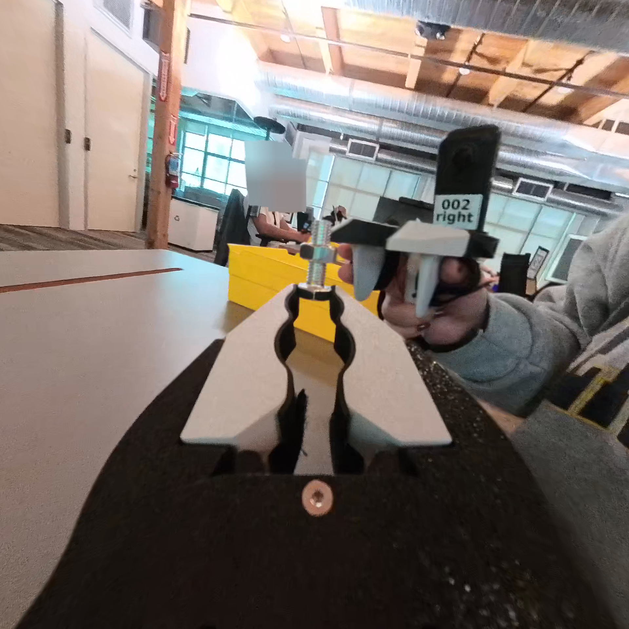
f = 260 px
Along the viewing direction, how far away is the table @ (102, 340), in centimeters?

27.7cm

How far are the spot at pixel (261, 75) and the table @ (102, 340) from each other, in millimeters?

5430mm

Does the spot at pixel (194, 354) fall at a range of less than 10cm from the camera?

no

